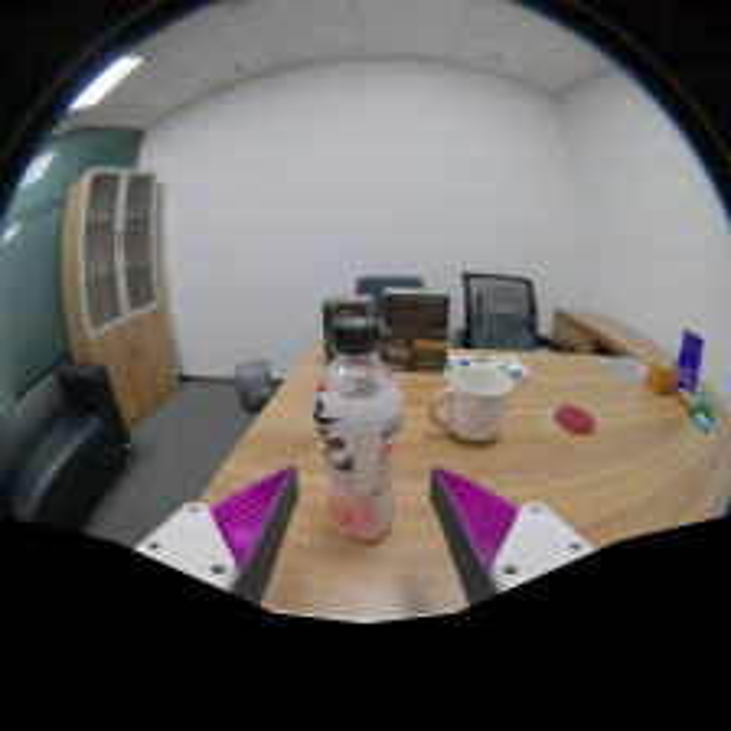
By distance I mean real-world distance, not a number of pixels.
Between the point at (504, 171) and the point at (331, 347), what's the distance? 1.72 m
Is the point at (151, 370) in front of the point at (504, 171), as seen from the camera? Return a boolean. false
Please determine how far apart the point at (442, 168) and the point at (549, 324) are. 1.29 m
